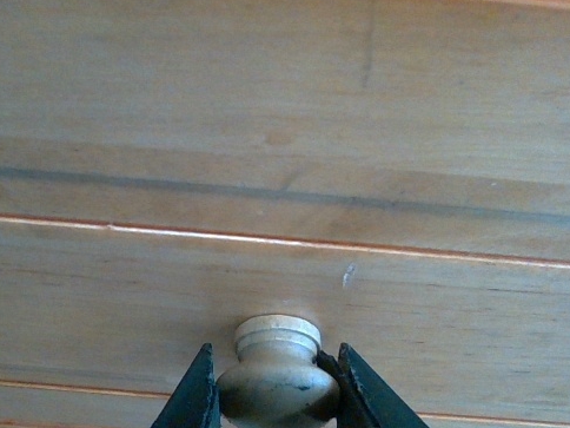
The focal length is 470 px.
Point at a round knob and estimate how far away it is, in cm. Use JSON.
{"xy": [276, 395], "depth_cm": 8.3}
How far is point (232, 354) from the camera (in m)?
0.11
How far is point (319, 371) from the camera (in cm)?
8.6
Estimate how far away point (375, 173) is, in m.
0.07
